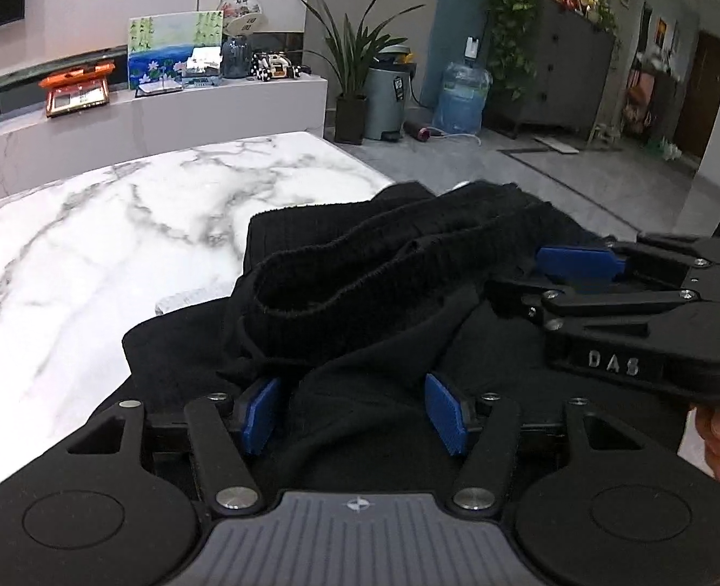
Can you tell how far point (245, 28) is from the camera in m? 1.27 meters
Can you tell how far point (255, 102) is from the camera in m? 1.31 meters
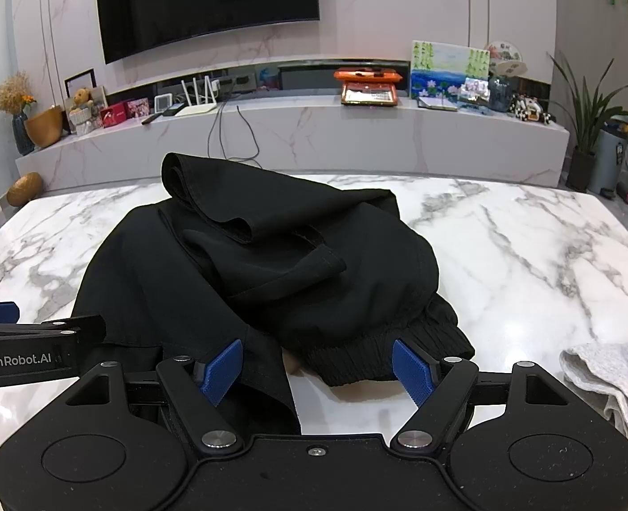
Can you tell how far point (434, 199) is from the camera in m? 0.39 meters
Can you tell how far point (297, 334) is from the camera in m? 0.19 meters
